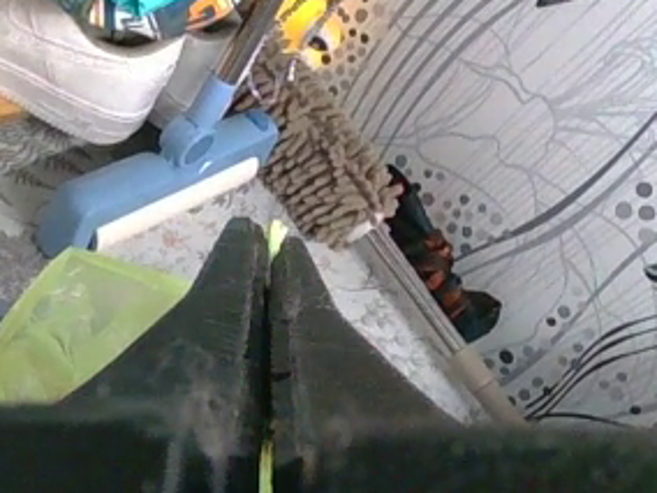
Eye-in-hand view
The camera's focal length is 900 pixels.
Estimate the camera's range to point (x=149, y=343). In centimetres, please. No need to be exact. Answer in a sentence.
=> As far as I can tell, point (x=149, y=343) is 10cm from the camera.
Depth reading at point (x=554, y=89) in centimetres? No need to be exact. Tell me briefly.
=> Point (x=554, y=89) sits 82cm from the camera.
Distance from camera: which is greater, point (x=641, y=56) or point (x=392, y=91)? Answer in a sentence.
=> Comparing how far point (x=641, y=56) and point (x=392, y=91) are from the camera, the farther is point (x=392, y=91).
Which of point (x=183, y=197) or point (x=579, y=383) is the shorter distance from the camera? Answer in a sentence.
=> From the camera's viewpoint, the closer of point (x=183, y=197) and point (x=579, y=383) is point (x=183, y=197).
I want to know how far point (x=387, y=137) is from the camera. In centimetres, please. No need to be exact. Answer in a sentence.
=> Seen from the camera, point (x=387, y=137) lies at a depth of 96cm.
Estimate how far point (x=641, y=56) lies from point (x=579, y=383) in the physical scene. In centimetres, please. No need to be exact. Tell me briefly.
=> The Euclidean distance from point (x=579, y=383) to point (x=641, y=56) measures 32cm.
